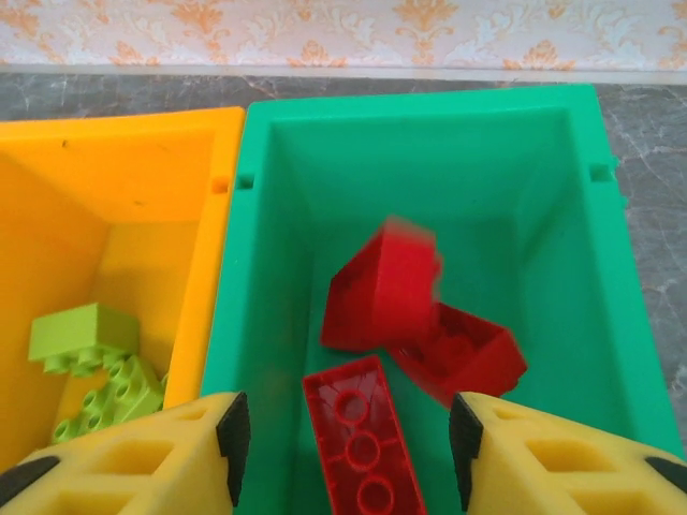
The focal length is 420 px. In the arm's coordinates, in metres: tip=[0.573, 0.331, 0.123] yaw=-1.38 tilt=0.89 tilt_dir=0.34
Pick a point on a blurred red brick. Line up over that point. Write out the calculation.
Blurred red brick: pixel (386, 284)
Where the gripper would land: (382, 423)
Gap right in the picture ≈ 0.006 m
Gap up in the picture ≈ 0.044 m
Picture right, in the arm's axes = (cos(yaw), sin(yaw)) = (cos(-1.38), sin(-1.38)) = (0.190, -0.982)
Picture up, in the arm's axes = (-sin(yaw), cos(yaw)) = (0.982, 0.190)
Move = gap right × picture right + gap up × picture up = 0.006 × (0.190, -0.982) + 0.044 × (0.982, 0.190) = (0.044, 0.002) m
New position = tip + move = (0.573, 0.331) + (0.044, 0.002) = (0.617, 0.333) m
Length of the move = √(0.044² + 0.002²) = 0.044 m
Lined up already (within 0.02 m)? 0.044 ≥ 0.02, so no
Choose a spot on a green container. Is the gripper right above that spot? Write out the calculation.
Green container: pixel (429, 150)
Where the gripper would land: (382, 423)
Gap right in the picture ≈ 0.025 m
Gap up in the picture ≈ 0.093 m
Picture right, in the arm's axes = (cos(yaw), sin(yaw)) = (cos(-1.38), sin(-1.38)) = (0.190, -0.982)
Picture up, in the arm's axes = (-sin(yaw), cos(yaw)) = (0.982, 0.190)
Move = gap right × picture right + gap up × picture up = 0.025 × (0.190, -0.982) + 0.093 × (0.982, 0.190) = (0.096, -0.007) m
New position = tip + move = (0.573, 0.331) + (0.096, -0.007) = (0.669, 0.324) m
Length of the move = √(0.096² + (-0.007)²) = 0.096 m
Lined up (within 0.02 m)? 0.096 ≥ 0.02, so no
